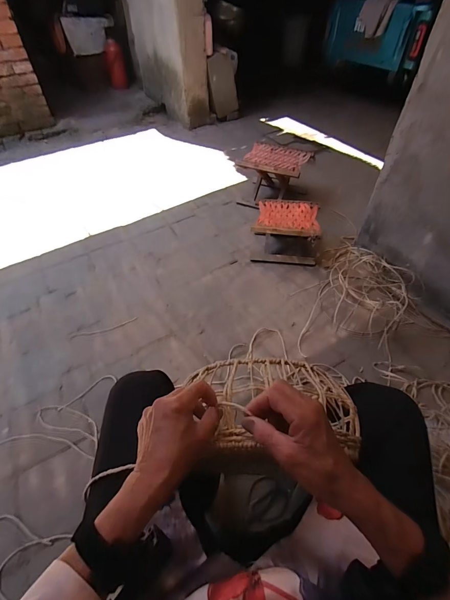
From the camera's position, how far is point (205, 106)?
7.649 ft

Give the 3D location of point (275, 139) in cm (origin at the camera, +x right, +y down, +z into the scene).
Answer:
(39.0, -124.4, 239.4)

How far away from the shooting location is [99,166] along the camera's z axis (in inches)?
84.98

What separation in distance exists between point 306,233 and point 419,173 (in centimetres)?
41.7

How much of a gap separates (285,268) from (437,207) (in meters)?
0.597

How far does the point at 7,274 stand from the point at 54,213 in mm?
498

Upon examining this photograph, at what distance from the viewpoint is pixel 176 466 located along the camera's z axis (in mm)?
320

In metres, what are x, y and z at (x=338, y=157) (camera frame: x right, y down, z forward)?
(0.807, -1.014, 2.194)

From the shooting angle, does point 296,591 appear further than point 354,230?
No

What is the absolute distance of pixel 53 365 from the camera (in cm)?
106.8

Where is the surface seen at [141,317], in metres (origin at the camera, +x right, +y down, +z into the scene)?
(-0.322, 0.066, 1.200)

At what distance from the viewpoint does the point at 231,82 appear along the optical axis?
2.446 meters

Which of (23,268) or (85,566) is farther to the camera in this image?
(23,268)

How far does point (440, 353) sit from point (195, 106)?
90.60 inches

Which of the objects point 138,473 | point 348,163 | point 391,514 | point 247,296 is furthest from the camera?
point 348,163

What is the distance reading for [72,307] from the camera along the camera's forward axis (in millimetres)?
1241

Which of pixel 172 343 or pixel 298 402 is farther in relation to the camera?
pixel 172 343

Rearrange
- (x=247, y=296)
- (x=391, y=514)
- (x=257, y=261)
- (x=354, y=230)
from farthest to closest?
(x=354, y=230) > (x=257, y=261) > (x=247, y=296) > (x=391, y=514)

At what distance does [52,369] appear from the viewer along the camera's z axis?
1.057 meters

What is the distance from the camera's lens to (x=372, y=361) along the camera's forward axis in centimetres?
110.0

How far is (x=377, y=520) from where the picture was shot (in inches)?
10.74

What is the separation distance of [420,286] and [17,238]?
1848 mm

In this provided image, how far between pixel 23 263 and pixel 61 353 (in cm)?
60.0
